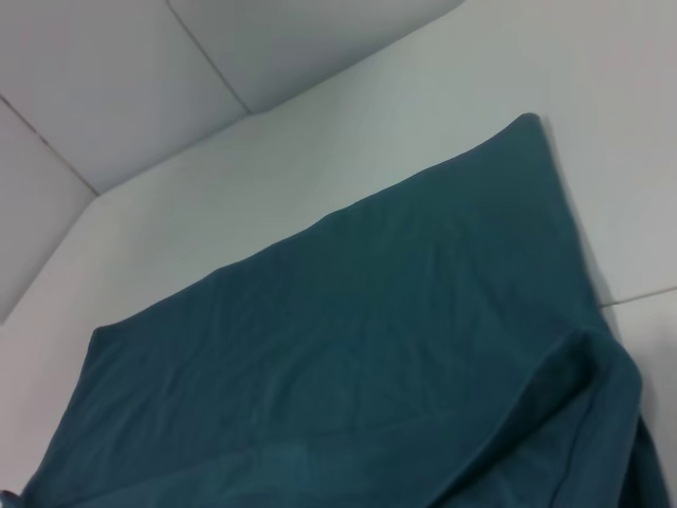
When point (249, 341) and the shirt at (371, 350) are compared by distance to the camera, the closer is the shirt at (371, 350).
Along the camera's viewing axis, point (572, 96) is 21.1 inches out.
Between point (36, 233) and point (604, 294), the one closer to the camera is point (604, 294).
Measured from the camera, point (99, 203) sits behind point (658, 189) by 30.0 inches.
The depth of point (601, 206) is 16.7 inches.
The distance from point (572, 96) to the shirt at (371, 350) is 10.8 inches.
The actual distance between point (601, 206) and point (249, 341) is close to 11.9 inches.
